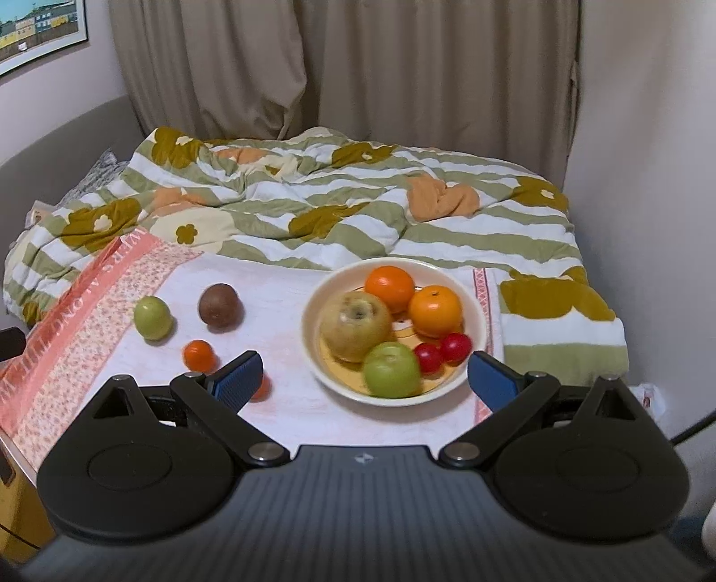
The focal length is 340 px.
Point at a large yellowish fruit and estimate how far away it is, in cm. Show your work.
Location: (356, 322)
Edge pixels: (327, 347), (380, 300)
Apparent span = √((380 − 327)² + (347 − 300)²) = 71 px
True span ≈ 6.9 cm
Depth = focal length × true span / apparent span = 340 × 6.9 / 71 = 33.0 cm
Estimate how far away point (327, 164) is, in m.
1.15
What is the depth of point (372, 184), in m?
1.01
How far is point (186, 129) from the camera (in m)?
1.43
